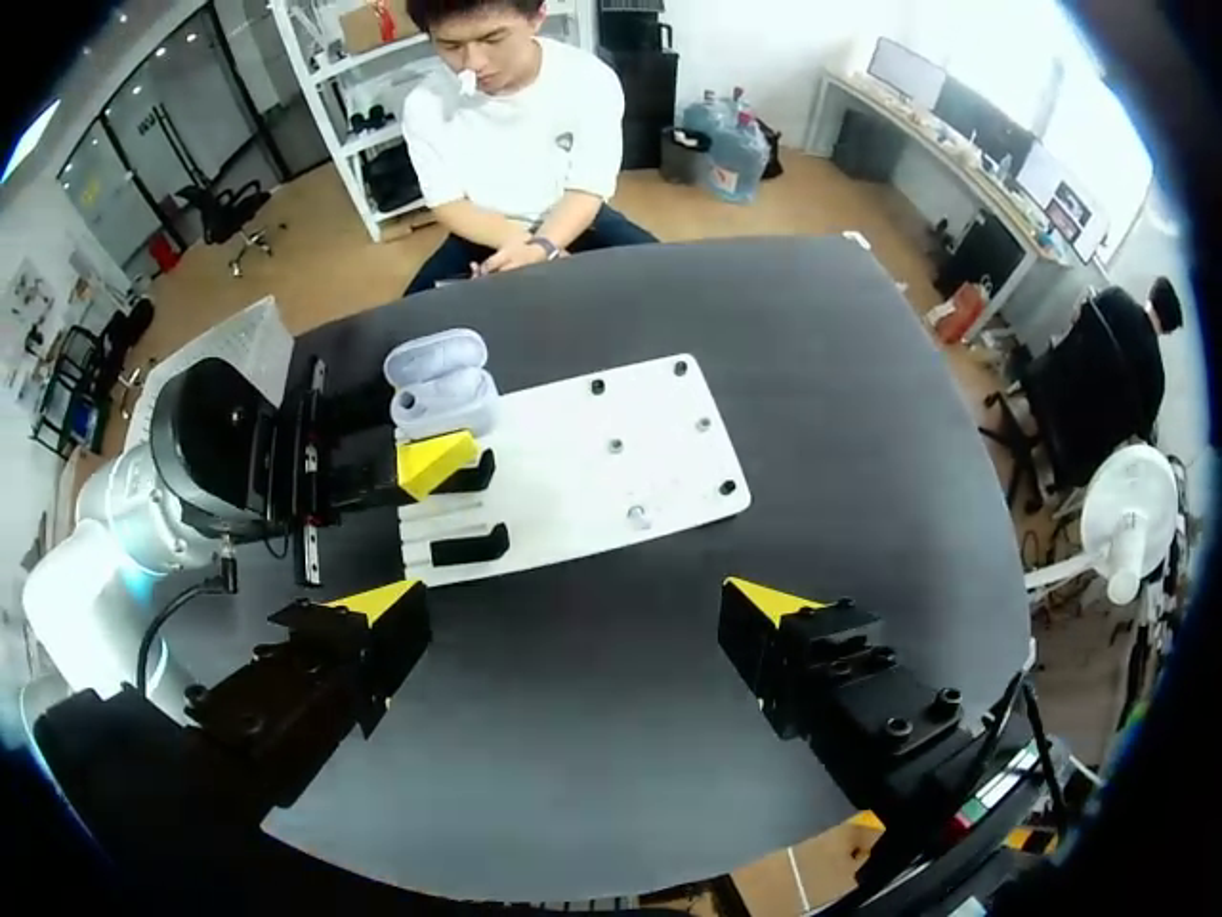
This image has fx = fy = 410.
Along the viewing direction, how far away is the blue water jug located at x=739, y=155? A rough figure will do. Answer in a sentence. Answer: That's 56 inches.
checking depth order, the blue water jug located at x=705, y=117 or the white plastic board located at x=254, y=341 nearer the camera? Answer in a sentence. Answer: That's the white plastic board.
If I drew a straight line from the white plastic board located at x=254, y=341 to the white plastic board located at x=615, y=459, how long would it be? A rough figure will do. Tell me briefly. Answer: About 17 inches, straight-line.
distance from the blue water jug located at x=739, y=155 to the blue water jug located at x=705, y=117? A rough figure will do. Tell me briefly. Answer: About 12 inches, straight-line.
